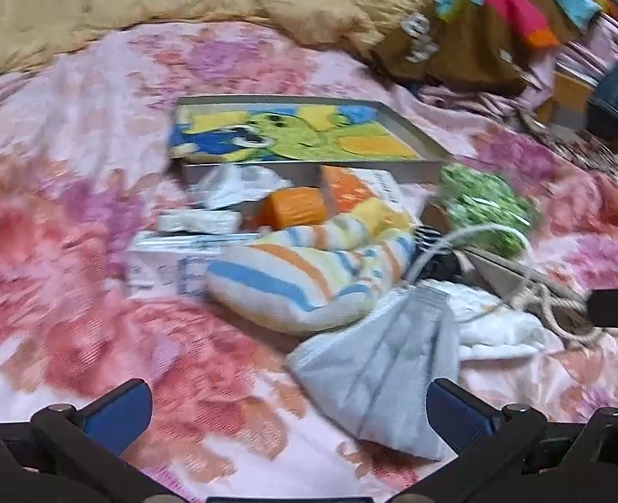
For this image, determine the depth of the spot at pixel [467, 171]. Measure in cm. 47.2 cm
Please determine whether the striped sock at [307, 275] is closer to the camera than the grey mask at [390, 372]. No
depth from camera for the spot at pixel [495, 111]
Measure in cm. 68.4 cm
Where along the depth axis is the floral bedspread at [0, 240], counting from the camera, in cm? 23.0 cm
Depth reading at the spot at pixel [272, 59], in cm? 76.8 cm
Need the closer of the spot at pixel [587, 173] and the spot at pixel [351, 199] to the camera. The spot at pixel [351, 199]
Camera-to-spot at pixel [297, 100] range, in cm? 68.8 cm
